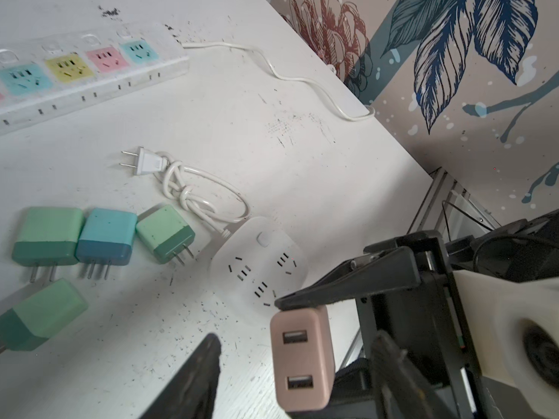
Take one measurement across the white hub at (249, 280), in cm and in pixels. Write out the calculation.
Actual size ≈ 10.1 cm
Opposite edges: (227, 304), (290, 236)
Apparent size = sqrt((290 - 227)^2 + (304 - 236)^2) = 93 px
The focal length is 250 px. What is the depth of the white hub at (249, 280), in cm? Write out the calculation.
Distance = focal length * actual size / apparent size = 250 * 10.1 / 93 = 27.2 cm
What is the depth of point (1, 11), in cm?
31.7
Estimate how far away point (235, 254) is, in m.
0.282
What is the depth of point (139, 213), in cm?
28.7
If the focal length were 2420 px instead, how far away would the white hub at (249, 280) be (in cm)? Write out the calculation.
Distance = focal length * actual size / apparent size = 2420 * 10.1 / 93 = 262.8 cm
